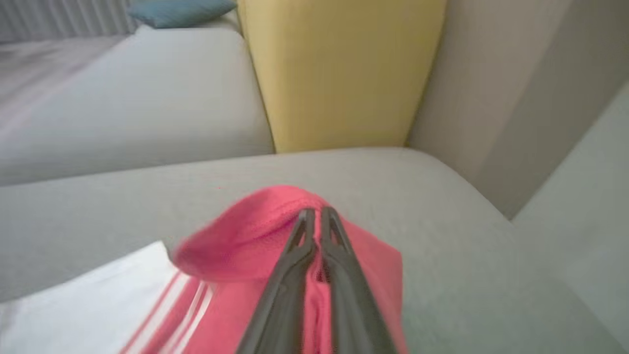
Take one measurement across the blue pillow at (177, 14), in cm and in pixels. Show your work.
True size: about 51.2 cm
Edge pixels: (128, 14), (224, 14)
Apparent size = 224 - 128 = 96 px
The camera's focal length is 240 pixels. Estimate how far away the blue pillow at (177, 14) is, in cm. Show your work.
Depth = focal length * true size / apparent size = 240 * 51.2 / 96 = 128.0 cm
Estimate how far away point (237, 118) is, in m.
0.55
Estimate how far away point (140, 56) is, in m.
0.79
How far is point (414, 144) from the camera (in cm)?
56.5
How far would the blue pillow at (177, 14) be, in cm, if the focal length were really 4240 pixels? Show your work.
Depth = focal length * true size / apparent size = 4240 * 51.2 / 96 = 2261.3 cm
